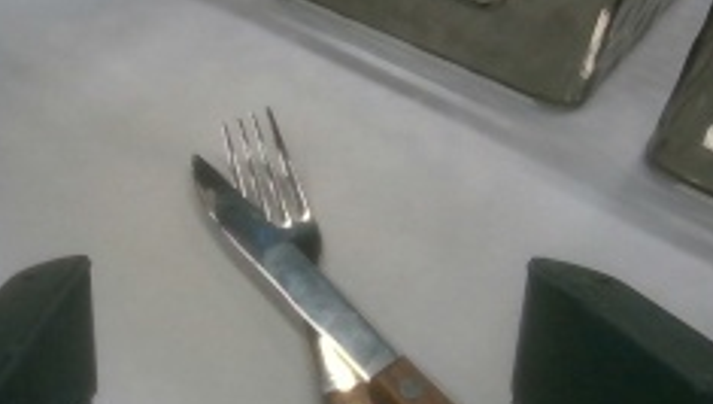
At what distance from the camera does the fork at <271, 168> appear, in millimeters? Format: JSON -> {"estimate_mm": 245}
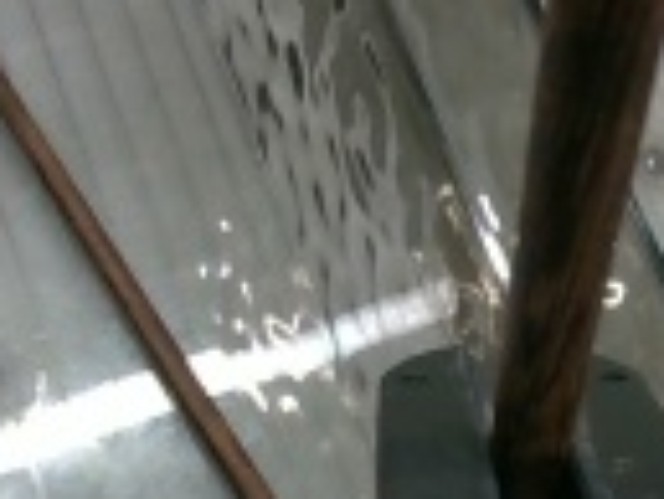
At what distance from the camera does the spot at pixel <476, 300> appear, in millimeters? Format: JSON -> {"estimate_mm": 190}
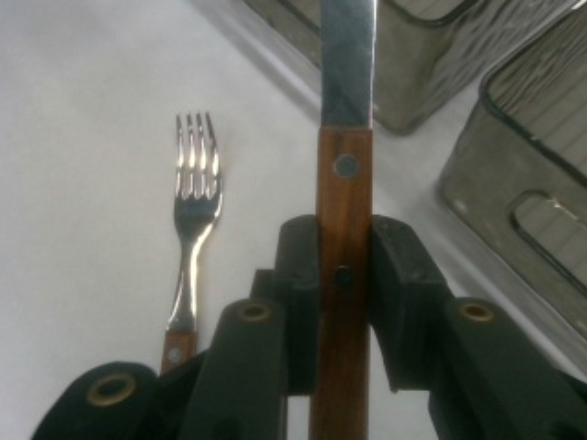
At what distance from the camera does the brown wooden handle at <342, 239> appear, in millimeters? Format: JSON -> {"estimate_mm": 83}
